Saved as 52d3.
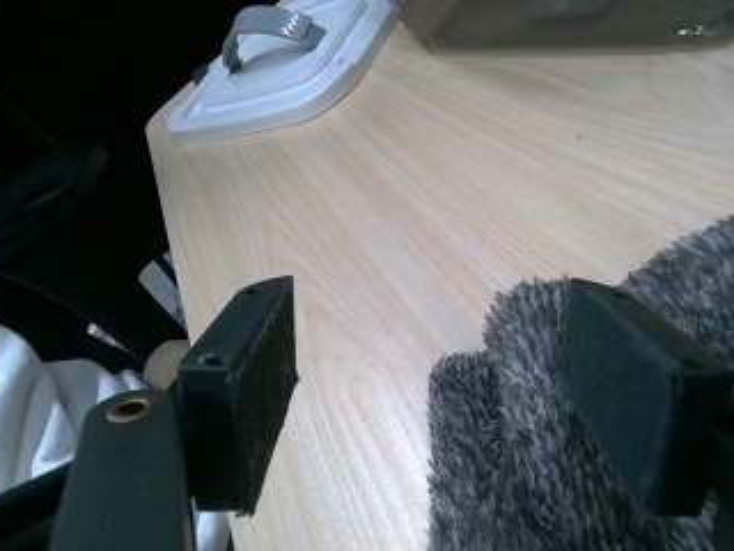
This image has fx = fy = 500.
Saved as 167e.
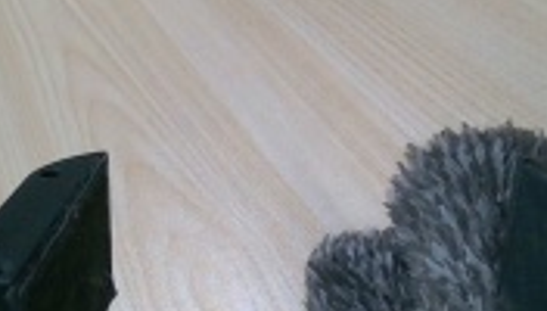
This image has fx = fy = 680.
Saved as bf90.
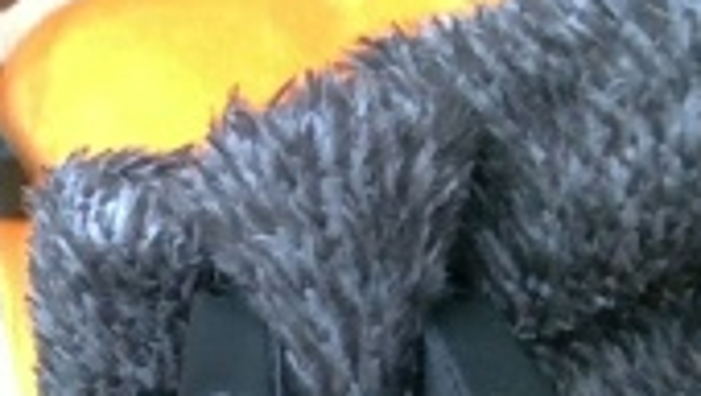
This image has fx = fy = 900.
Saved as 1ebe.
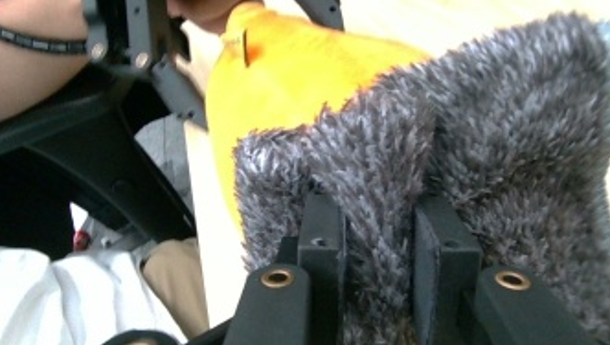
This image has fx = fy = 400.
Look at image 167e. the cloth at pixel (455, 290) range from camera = 0.11 m
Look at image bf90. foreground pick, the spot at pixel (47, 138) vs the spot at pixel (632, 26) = the spot at pixel (632, 26)
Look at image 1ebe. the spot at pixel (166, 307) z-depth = 0.34 m
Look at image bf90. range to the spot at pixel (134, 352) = 0.09 m
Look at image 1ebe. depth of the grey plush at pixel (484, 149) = 0.09 m
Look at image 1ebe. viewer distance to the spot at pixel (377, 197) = 0.08 m
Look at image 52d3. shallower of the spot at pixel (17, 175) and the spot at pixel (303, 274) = the spot at pixel (303, 274)
